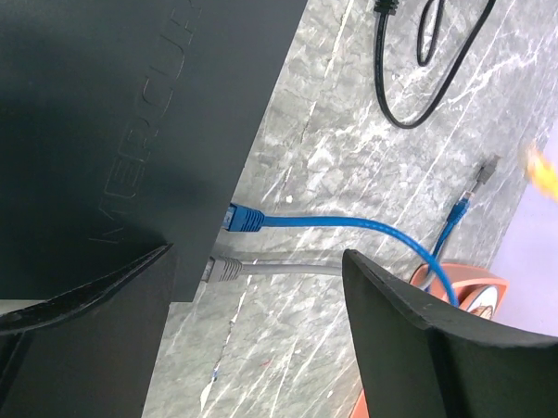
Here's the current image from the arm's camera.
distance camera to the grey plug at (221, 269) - 188 mm
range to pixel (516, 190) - 608 mm
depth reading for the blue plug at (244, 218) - 185 mm
